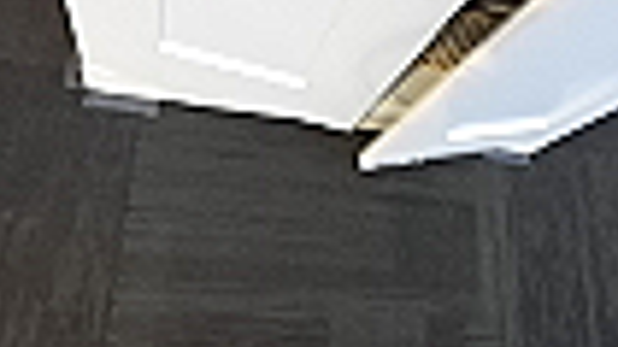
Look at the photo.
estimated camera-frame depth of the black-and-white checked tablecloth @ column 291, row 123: No black-and-white checked tablecloth in this image
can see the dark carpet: Y
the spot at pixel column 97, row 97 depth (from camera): 32.4 inches
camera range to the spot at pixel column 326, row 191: 34.5 inches
